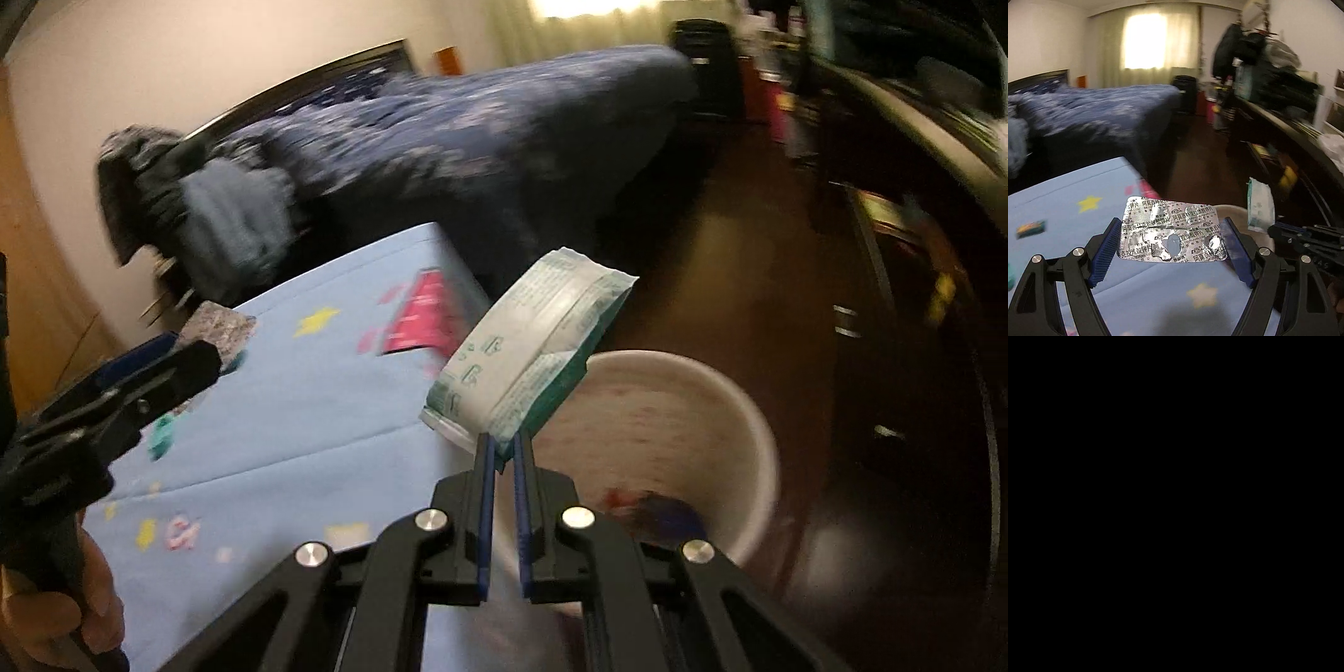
1. For this image, determine the depth of the spot at pixel (1202, 96). Give it in centimeters. Just the number.
260.5
2. For this image, determine the depth of the blue star-print tablecloth at (1057, 201). Give it in centimeters. Just the number.
26.4
3. For this image, determine the depth of the cluttered dark desk at (1289, 124). Give it in centimeters. Just the number.
53.3
4. For this image, determine the depth of the spot at pixel (1203, 243). Give it in centimeters. Just the number.
10.3
5. For this image, determine the depth of the silver foil pill blister sheet at (1170, 229). Give it in centimeters. Just the number.
10.8
